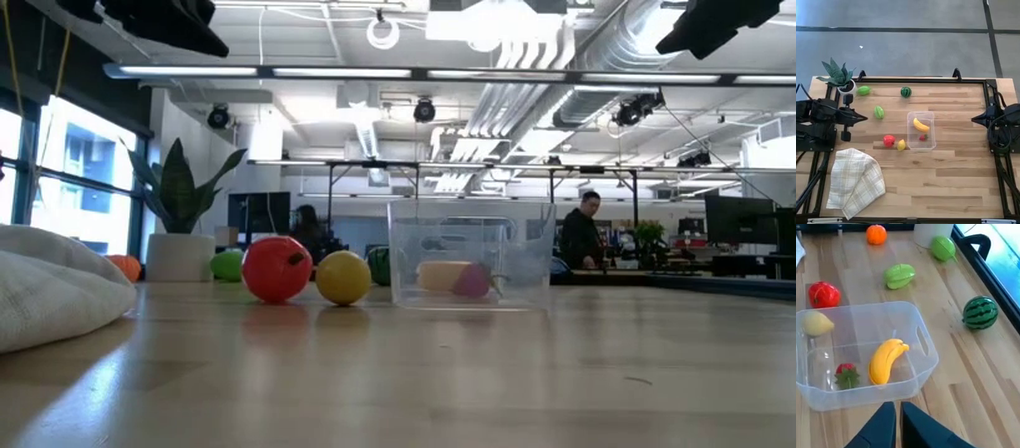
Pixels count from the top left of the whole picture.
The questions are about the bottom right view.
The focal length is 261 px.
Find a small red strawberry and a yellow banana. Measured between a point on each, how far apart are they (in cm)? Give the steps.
Small red strawberry: at (847, 376), depth ≈ 41.2 cm
Yellow banana: at (887, 359), depth ≈ 40.9 cm
Gap across the image ≈ 6.8 cm
Depth gap = 41.2 - 40.9 = 0.3 cm
Total distance = sqrt(gap across the image^2 + depth gap^2) = sqrt(6.8^2 + 0.3^2) = 6.8 cm
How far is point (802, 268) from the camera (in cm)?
59.8
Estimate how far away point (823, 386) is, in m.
0.412
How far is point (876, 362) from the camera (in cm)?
40.7
